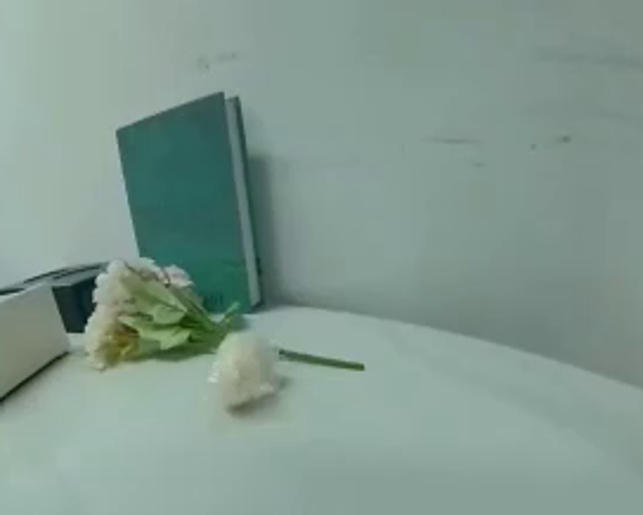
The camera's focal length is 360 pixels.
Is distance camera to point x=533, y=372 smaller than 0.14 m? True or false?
false
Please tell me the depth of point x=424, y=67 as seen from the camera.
approx. 0.367 m
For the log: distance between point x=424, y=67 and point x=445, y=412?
approx. 0.332 m
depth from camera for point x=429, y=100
approx. 0.373 m
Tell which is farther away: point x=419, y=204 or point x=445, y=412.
point x=419, y=204
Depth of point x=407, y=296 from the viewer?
approx. 0.404 m
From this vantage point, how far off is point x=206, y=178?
approx. 0.395 m
